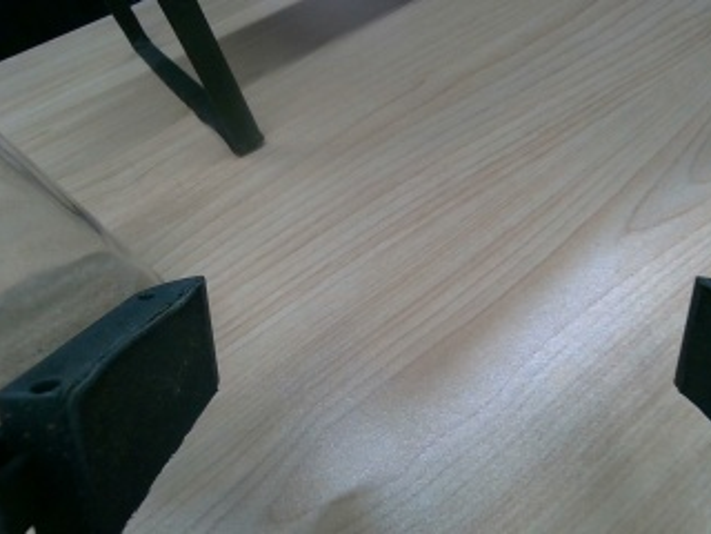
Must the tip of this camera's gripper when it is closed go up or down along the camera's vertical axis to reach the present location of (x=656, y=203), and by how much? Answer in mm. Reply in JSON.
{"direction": "up", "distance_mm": 32}

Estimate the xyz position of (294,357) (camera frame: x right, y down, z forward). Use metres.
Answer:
(-0.022, 0.033, 0.178)

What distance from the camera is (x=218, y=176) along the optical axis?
268 mm

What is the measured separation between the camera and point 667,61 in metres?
0.24

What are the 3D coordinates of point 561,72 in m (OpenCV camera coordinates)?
(0.114, -0.108, 0.257)

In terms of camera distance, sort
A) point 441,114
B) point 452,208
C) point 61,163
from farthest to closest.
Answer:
point 61,163 → point 441,114 → point 452,208

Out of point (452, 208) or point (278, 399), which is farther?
point (452, 208)

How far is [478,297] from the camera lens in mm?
175

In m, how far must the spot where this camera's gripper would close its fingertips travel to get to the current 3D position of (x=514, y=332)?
0.06

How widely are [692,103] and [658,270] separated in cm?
10.8

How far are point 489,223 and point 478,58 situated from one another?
14.4 cm

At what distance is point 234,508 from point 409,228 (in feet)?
0.40

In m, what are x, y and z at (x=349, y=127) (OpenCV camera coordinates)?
(-0.003, -0.078, 0.271)

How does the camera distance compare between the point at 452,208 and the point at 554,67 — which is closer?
the point at 452,208

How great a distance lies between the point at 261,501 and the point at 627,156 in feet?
0.65

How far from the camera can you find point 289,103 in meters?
0.30

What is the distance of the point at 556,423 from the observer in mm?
138

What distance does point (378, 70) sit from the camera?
30.7 centimetres

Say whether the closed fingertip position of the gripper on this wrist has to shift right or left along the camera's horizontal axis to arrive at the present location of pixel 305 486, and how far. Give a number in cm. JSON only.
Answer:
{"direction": "left", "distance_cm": 3.4}

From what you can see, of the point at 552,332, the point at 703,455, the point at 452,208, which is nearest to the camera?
the point at 703,455

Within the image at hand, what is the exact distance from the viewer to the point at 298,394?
0.551 feet

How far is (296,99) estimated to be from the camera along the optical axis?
1.005 ft

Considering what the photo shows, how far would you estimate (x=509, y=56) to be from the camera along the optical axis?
0.28 meters

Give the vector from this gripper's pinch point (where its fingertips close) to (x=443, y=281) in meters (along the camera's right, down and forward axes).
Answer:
(0.014, -0.001, 0.072)

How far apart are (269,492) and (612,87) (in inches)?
9.52

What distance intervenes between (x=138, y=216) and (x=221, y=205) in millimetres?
47

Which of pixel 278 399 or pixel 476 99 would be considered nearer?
pixel 278 399
